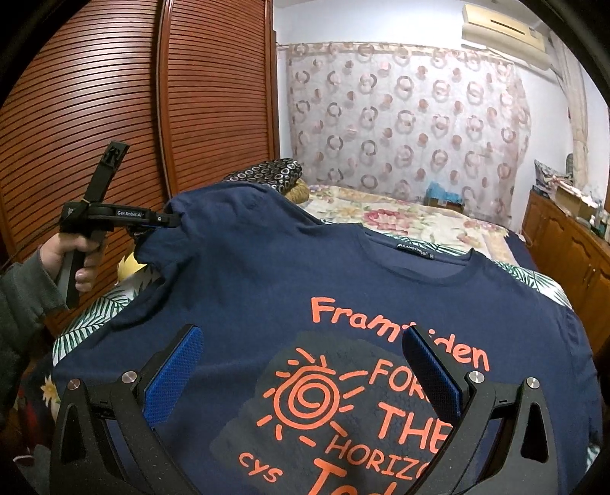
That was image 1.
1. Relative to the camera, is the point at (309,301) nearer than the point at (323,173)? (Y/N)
Y
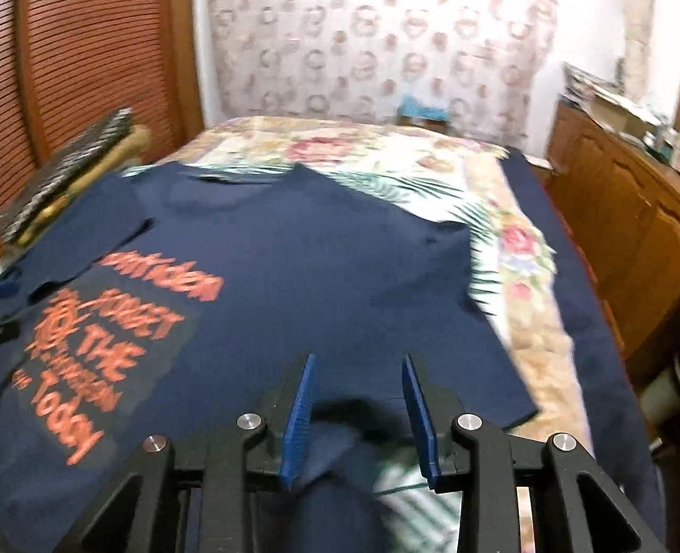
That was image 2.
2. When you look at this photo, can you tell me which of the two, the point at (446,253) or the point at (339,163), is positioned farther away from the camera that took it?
point at (339,163)
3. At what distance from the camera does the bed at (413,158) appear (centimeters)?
110.8
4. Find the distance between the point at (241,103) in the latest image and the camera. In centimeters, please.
206.3
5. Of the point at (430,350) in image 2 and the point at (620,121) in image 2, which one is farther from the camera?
point at (620,121) in image 2
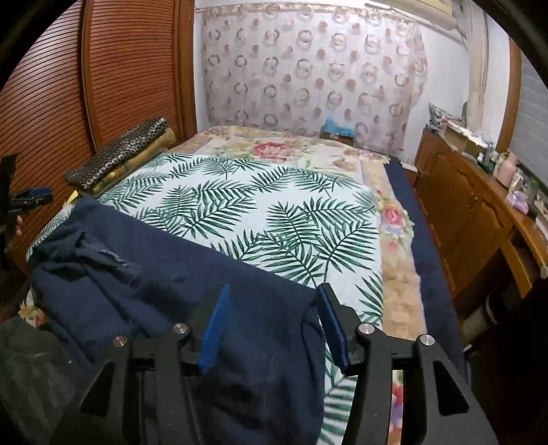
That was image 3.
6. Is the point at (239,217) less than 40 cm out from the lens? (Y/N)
Y
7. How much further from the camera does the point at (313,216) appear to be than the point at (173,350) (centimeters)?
28.1
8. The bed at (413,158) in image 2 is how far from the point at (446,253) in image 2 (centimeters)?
95.1
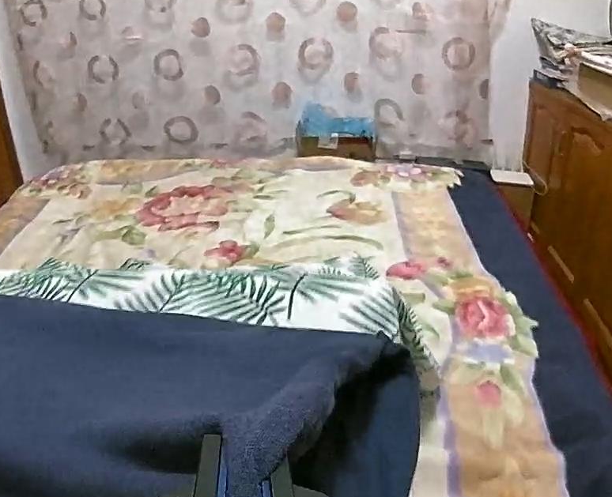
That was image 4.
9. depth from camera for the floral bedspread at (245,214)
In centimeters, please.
127.5
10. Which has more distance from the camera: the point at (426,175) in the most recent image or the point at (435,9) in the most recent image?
point at (435,9) in the most recent image
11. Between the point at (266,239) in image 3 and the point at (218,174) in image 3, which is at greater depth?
point at (218,174) in image 3
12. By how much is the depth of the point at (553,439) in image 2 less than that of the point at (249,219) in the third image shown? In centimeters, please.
25.7
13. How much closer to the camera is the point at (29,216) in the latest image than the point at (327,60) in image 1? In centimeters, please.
30.8
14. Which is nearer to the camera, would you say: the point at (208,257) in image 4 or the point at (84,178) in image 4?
point at (208,257) in image 4
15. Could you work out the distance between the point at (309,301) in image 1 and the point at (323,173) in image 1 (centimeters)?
216.1
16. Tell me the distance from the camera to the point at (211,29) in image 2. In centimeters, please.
168.5
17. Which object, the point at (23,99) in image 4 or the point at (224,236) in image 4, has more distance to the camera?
point at (23,99) in image 4
